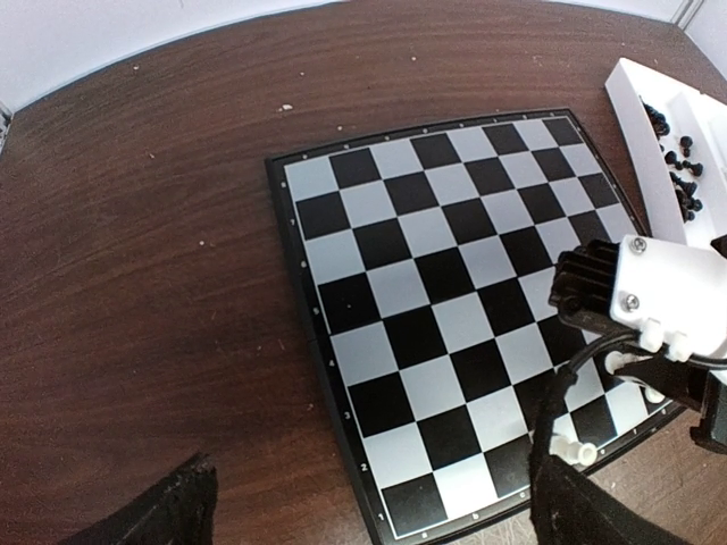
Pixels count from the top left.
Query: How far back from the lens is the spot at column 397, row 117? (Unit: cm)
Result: 30.6
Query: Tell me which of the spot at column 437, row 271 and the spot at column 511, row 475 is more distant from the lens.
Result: spot at column 437, row 271
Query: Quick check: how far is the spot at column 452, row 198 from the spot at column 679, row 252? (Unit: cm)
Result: 16.5
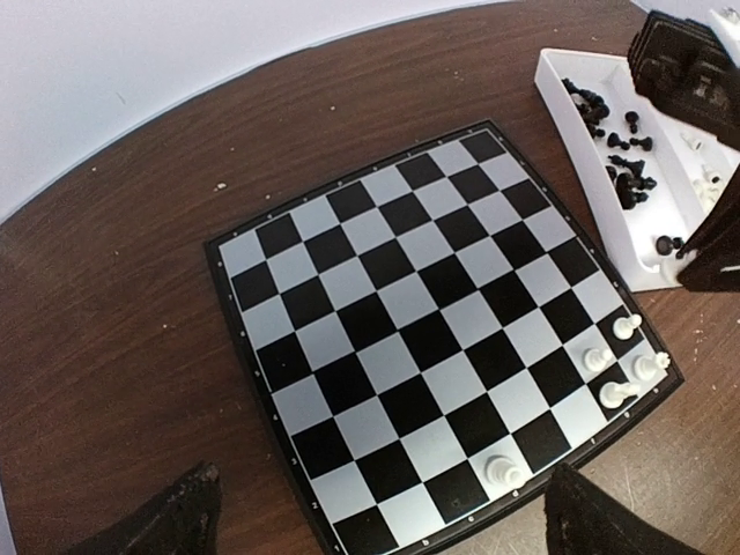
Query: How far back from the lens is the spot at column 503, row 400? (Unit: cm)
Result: 23.5
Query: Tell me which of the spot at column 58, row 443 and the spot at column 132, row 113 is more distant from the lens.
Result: spot at column 132, row 113
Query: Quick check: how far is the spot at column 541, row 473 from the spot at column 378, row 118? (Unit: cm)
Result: 33.7
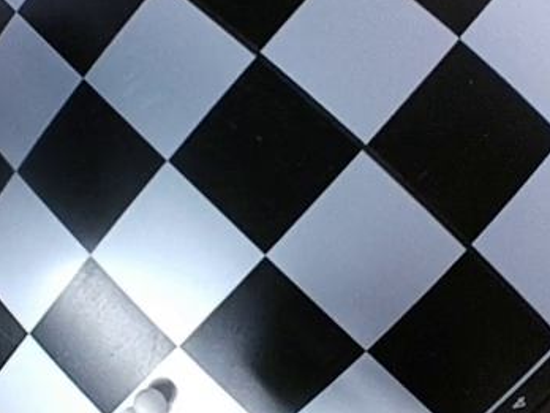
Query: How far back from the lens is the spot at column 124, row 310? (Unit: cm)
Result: 12.7
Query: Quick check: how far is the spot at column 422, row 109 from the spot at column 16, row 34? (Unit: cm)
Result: 10.7
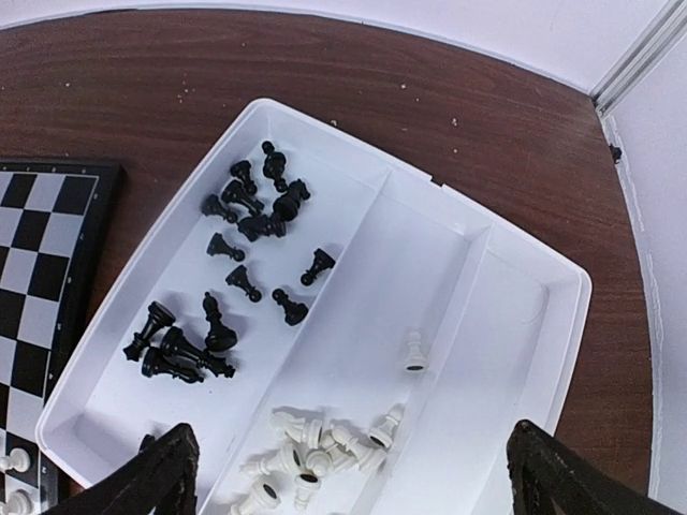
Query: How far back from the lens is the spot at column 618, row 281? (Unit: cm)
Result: 28.2
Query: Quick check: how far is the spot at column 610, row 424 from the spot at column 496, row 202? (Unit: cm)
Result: 21.9
